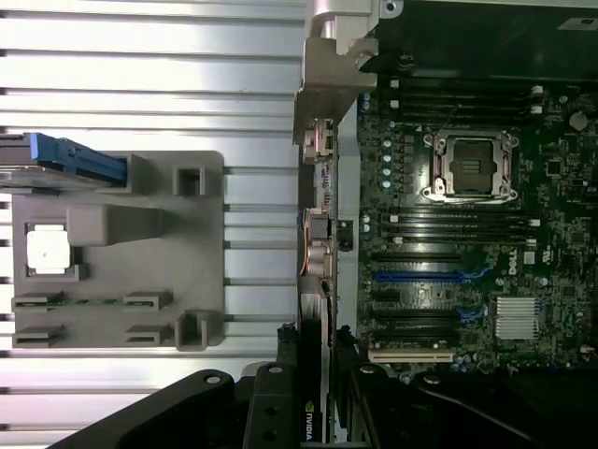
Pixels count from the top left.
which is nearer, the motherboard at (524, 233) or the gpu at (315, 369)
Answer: the gpu
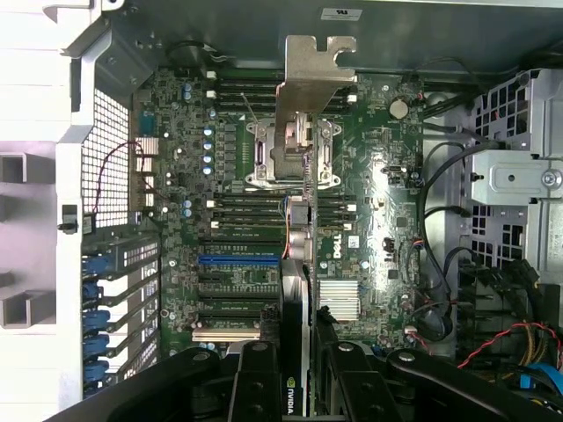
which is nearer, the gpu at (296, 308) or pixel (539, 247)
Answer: the gpu at (296, 308)
